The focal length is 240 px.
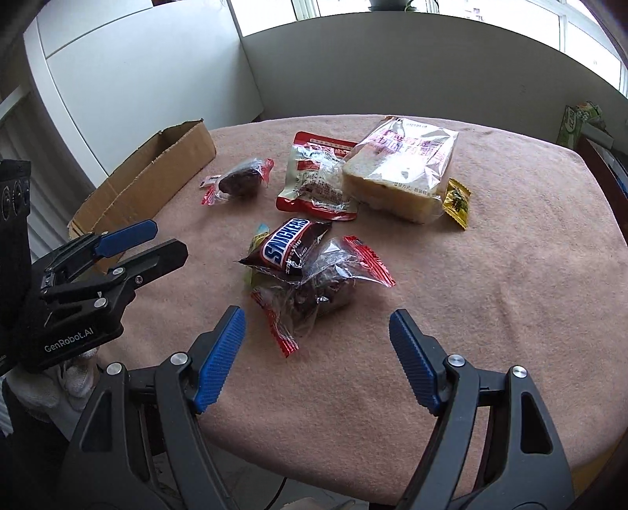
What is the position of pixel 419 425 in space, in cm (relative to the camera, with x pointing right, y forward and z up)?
(5.7, 9.6, -9.6)

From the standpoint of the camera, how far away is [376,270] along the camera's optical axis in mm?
146

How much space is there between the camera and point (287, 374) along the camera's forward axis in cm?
13.0

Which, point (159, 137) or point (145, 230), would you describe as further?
point (159, 137)

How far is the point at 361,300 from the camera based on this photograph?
151 millimetres

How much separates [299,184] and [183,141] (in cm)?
19.5

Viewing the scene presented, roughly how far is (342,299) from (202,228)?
0.17m

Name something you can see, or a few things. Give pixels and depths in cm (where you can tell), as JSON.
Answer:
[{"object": "red-edged pouch", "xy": [318, 181], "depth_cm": 20.8}, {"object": "bagged bread slice", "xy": [400, 173], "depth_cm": 16.9}, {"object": "white cupboard", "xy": [137, 79]}, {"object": "yellow packet", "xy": [457, 202], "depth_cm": 17.4}, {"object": "clear-wrapped dark cake", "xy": [326, 290]}]

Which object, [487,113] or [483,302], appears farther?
[487,113]

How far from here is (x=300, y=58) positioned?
1.960ft

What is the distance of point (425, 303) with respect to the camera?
139 millimetres

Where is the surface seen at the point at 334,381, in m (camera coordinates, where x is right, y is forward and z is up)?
(0.011, 0.123, -0.077)

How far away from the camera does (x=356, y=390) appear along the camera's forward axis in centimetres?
11.7

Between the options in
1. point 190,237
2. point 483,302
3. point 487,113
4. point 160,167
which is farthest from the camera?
point 487,113

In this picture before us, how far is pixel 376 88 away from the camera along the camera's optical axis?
2.017 feet

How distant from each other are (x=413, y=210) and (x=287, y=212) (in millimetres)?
110

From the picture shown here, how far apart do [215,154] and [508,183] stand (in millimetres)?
394

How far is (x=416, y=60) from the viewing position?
1.626 ft
